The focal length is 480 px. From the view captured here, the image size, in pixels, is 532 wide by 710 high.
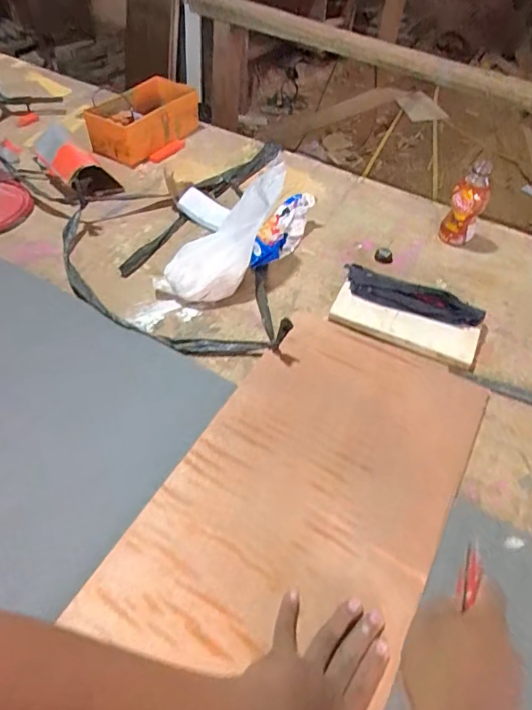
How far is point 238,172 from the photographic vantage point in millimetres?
988

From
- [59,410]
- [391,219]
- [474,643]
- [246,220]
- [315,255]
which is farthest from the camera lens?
[391,219]

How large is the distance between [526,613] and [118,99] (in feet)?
3.595

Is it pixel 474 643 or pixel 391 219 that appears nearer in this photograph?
pixel 474 643

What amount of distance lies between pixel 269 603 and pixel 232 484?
0.423 ft

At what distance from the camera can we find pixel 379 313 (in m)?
0.712

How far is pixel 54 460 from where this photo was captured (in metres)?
0.569

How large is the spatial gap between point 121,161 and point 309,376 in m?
0.665

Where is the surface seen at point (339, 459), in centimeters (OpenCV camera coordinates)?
(8.6, 12.3, 56.6)

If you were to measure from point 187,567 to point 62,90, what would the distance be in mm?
1253

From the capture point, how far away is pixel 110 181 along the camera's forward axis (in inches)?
34.82

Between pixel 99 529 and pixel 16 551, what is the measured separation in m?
0.082

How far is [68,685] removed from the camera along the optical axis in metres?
0.243

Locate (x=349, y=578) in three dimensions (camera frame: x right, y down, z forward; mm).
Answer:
(82, 221, 477)

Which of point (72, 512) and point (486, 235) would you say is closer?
point (72, 512)

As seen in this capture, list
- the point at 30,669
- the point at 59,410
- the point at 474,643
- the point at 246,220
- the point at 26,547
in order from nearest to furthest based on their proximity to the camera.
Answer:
the point at 30,669, the point at 474,643, the point at 26,547, the point at 59,410, the point at 246,220

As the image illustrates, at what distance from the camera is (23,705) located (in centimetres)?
22.8

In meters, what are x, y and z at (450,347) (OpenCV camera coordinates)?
(0.265, -0.011, 0.692)

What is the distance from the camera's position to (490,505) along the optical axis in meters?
0.545

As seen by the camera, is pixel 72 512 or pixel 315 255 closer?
pixel 72 512

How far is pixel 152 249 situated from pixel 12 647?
2.169 feet

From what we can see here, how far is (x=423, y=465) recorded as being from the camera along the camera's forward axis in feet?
1.867

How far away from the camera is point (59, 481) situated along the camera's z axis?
550mm
